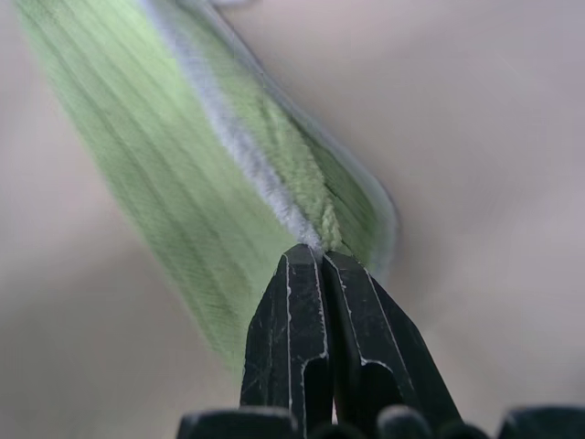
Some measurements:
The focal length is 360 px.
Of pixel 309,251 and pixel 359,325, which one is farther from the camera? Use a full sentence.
Between pixel 359,325 and pixel 309,251, the greater distance from the camera belongs to pixel 309,251.
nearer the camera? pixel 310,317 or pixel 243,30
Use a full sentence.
For pixel 310,317 versus pixel 243,30, closer to the camera is pixel 310,317.
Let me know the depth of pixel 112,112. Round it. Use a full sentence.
Measured from the camera, pixel 112,112 is 0.18 meters away.
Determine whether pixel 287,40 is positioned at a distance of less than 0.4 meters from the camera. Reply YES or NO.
YES
